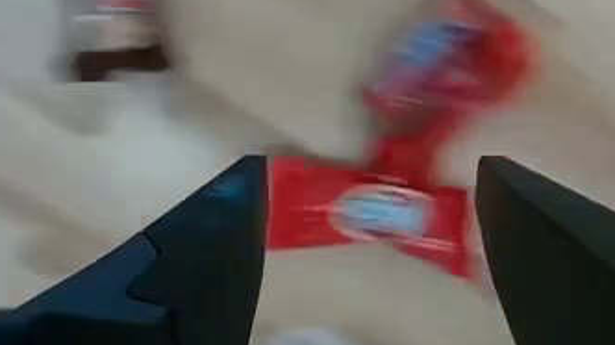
**Fingertips to the red candies @ <371, 210>: how far?**
Roughly 12.8 centimetres.

